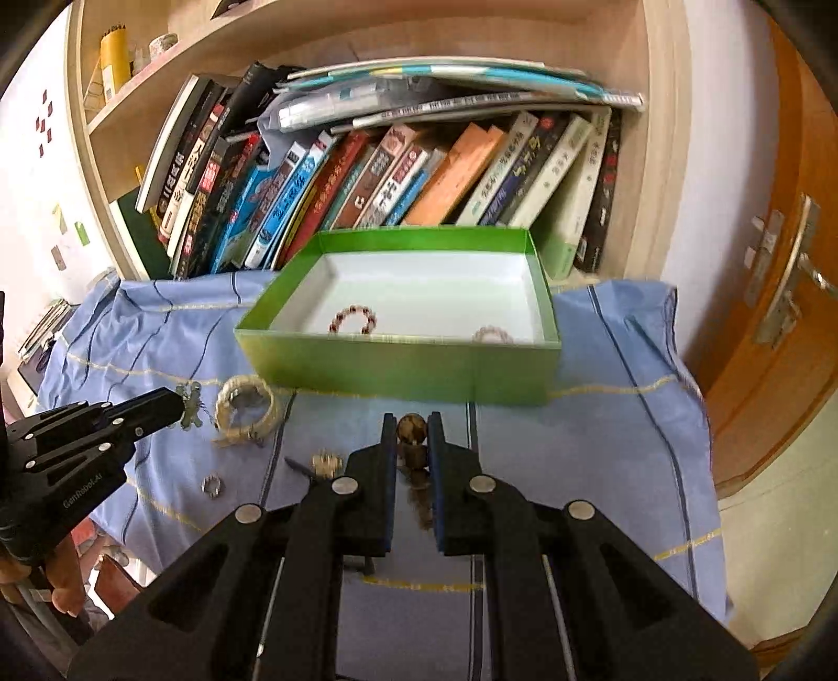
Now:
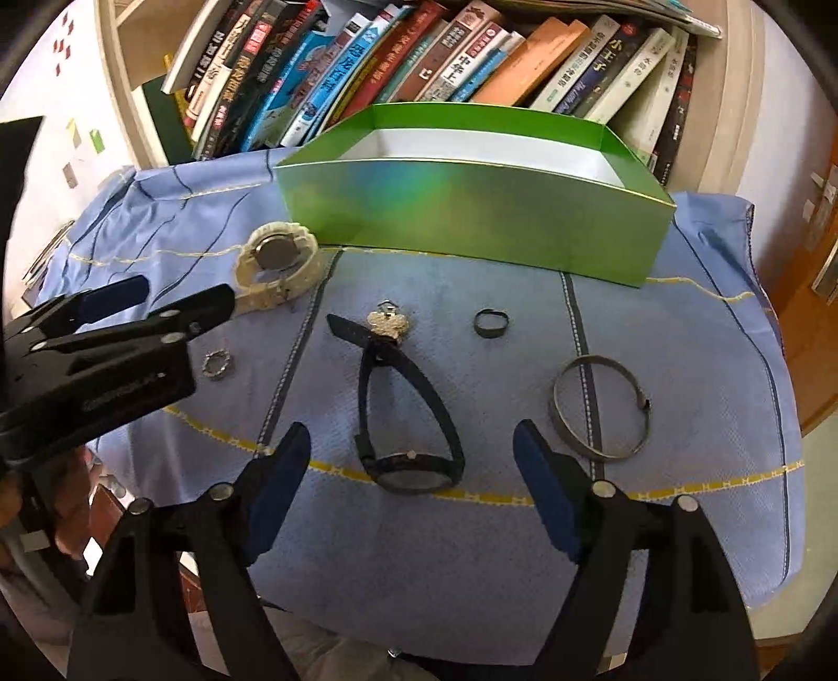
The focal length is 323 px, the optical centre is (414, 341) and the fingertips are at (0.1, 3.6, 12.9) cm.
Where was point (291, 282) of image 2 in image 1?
[258, 428]
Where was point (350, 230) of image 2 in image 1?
[300, 379]
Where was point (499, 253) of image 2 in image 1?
[414, 393]
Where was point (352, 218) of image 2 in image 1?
[299, 371]
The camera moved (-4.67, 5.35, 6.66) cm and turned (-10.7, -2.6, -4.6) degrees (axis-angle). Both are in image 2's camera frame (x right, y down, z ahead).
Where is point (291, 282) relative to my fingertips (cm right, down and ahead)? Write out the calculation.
Same point in image 1: (258, 428)
Lens distortion: too large to triangulate
Depth ≈ 19.4 cm
Right of the camera ≈ -7.8 cm
Down from the camera ≈ -3.8 cm
From the fingertips = (right, down, depth) − fingertips = (-7.8, -3.8, 19.4) − (0.1, 3.6, 12.9) = (-7.9, -7.4, 6.5) cm
Between the fingers? no
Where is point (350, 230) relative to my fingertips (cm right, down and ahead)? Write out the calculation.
Same point in image 1: (300, 379)
Lens distortion: too large to triangulate
Depth ≈ 22.3 cm
Right of the camera ≈ -4.7 cm
Down from the camera ≈ -8.1 cm
From the fingertips = (right, down, depth) − fingertips = (-4.7, -8.1, 22.3) − (0.1, 3.6, 12.9) = (-4.8, -11.7, 9.4) cm
Between the fingers? no
